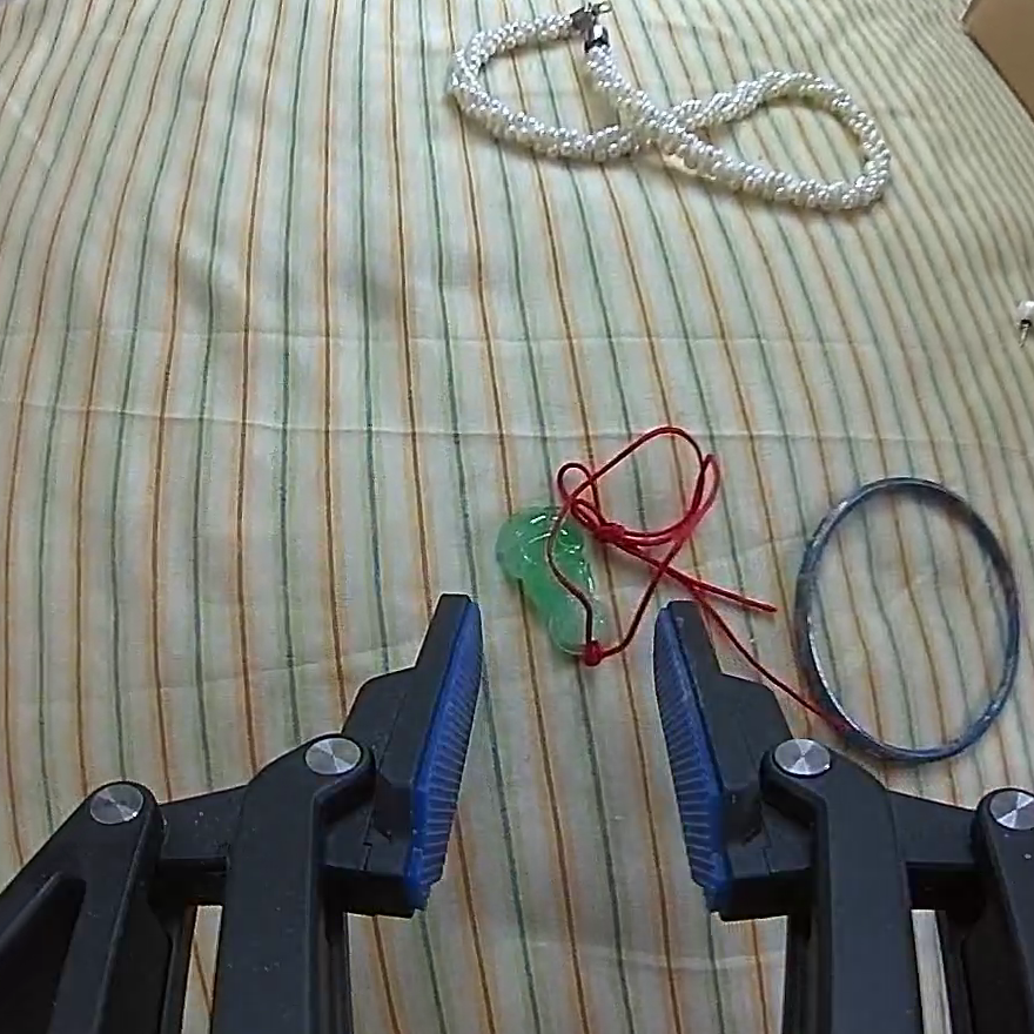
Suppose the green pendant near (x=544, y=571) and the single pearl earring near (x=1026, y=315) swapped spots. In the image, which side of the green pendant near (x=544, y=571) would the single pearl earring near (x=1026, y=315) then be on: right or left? left
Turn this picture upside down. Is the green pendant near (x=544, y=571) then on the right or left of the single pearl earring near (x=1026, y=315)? right
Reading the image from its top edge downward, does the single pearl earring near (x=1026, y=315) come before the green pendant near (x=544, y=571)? yes
